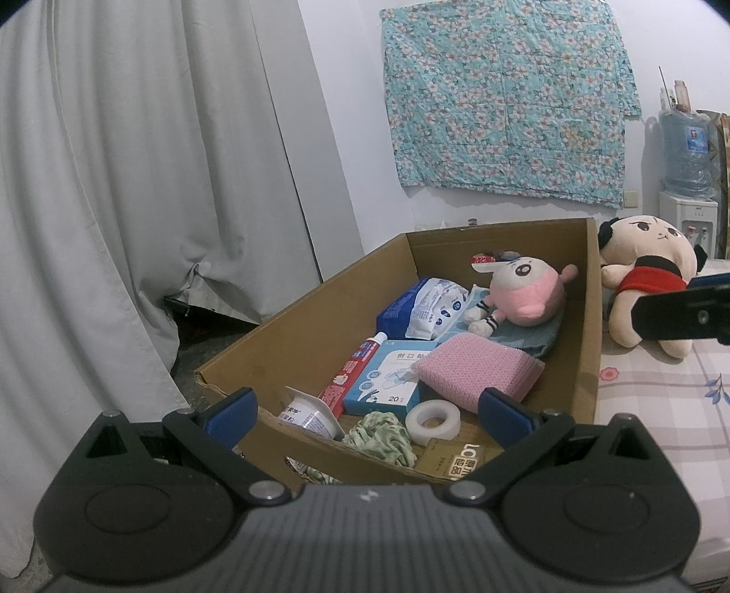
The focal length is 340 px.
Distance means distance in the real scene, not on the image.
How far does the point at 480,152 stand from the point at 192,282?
1.524 metres

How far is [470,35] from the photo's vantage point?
1289 millimetres

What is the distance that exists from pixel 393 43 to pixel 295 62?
705 millimetres

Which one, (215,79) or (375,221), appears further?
(375,221)

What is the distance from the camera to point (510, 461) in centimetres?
6.6

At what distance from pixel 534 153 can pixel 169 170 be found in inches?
66.12

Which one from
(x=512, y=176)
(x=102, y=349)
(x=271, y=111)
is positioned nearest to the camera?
(x=102, y=349)

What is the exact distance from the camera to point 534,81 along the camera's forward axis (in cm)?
128.3

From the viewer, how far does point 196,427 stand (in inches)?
3.06

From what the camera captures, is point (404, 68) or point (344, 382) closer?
point (344, 382)

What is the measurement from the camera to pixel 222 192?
3.757 ft

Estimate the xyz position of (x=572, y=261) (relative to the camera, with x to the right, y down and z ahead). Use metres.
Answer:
(0.270, -0.058, 0.378)

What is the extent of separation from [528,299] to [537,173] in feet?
4.895

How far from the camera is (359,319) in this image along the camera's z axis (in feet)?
1.412

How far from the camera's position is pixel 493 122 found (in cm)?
145.4

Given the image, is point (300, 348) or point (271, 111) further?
point (271, 111)

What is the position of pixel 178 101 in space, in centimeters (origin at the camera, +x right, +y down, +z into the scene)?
(-70.6, -75.4, 90.0)

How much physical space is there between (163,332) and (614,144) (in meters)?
2.303

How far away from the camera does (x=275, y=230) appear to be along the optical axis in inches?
52.51

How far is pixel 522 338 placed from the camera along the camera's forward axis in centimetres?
35.0

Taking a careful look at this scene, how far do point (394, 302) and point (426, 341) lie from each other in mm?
104

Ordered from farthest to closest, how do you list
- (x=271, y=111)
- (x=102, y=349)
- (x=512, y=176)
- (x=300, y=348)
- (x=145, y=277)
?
(x=512, y=176), (x=271, y=111), (x=145, y=277), (x=102, y=349), (x=300, y=348)

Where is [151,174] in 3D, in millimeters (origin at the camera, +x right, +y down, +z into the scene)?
(-744, -446, 884)
